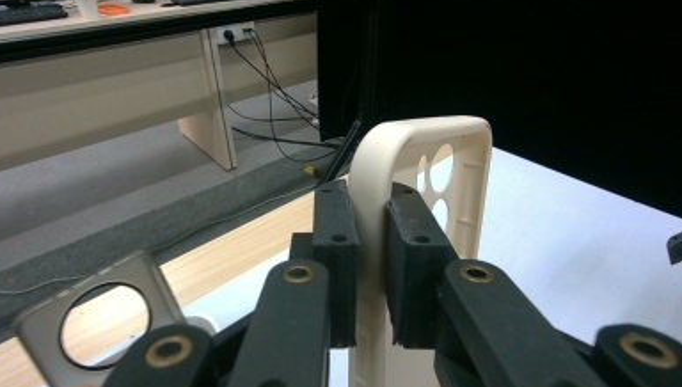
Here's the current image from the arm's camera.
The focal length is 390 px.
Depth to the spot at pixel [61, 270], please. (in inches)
53.0 inches.
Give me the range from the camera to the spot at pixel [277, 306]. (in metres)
0.062 metres.
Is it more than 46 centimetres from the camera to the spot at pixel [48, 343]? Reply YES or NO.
NO.
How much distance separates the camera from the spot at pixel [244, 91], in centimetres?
171.5 centimetres.
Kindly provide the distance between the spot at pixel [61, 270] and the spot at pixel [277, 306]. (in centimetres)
164.2 centimetres.
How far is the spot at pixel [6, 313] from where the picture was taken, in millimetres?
1203 millimetres.
